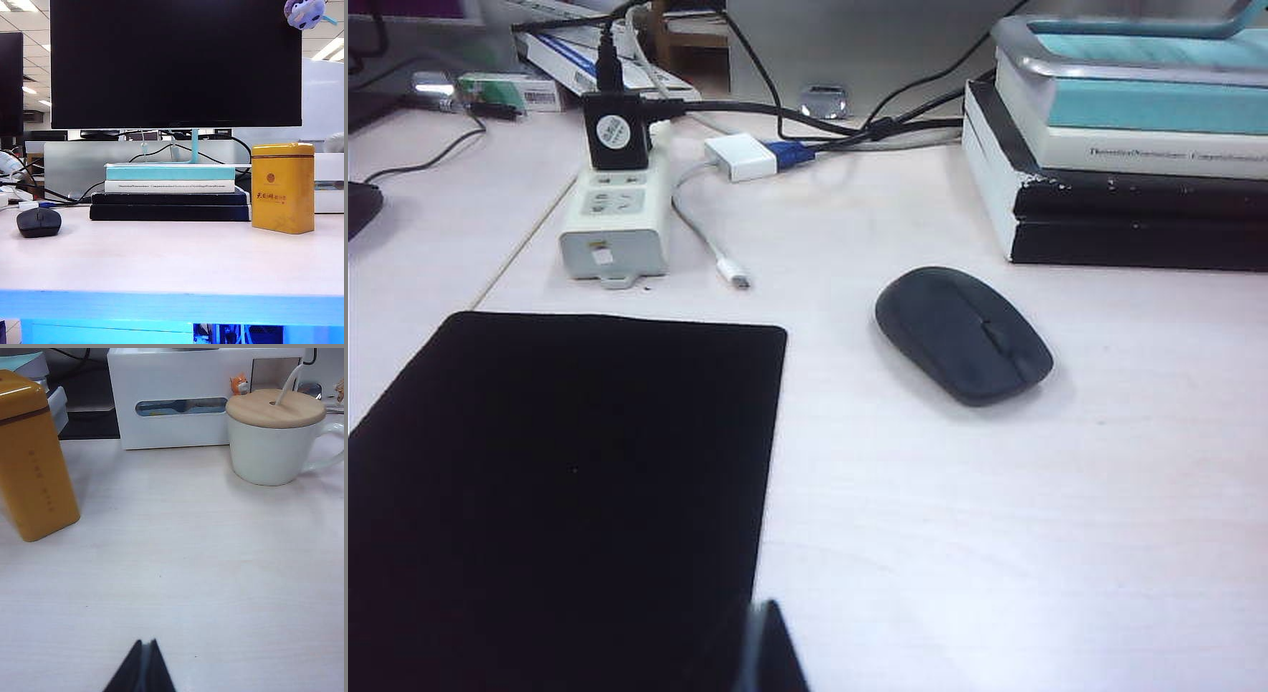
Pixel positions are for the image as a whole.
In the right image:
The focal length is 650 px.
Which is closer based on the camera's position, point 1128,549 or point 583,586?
point 583,586

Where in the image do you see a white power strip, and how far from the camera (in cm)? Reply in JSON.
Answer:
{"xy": [618, 217], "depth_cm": 37.7}

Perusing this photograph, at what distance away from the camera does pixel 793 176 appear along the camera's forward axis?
1.686ft

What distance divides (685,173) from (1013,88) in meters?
0.25

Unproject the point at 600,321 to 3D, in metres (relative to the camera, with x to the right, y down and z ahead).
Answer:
(-0.118, -0.014, 0.350)

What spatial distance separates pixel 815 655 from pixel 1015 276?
0.27 meters

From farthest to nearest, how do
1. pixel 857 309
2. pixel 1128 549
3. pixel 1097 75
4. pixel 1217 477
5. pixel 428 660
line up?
1. pixel 1097 75
2. pixel 857 309
3. pixel 1217 477
4. pixel 1128 549
5. pixel 428 660

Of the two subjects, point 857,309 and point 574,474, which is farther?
point 857,309

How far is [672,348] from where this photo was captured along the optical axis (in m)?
0.33

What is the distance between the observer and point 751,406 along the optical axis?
0.986 ft

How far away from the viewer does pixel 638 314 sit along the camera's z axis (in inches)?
14.21

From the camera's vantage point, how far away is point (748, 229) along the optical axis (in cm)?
44.3

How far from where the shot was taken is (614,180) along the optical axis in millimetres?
416

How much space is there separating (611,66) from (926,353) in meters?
0.27

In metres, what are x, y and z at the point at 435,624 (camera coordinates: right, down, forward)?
(-0.125, 0.090, 0.213)

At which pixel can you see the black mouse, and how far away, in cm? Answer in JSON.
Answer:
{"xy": [965, 335], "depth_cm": 31.1}

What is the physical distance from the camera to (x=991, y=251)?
0.43 metres

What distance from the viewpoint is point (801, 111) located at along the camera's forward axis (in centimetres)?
62.8

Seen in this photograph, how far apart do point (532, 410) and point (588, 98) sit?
0.21 meters
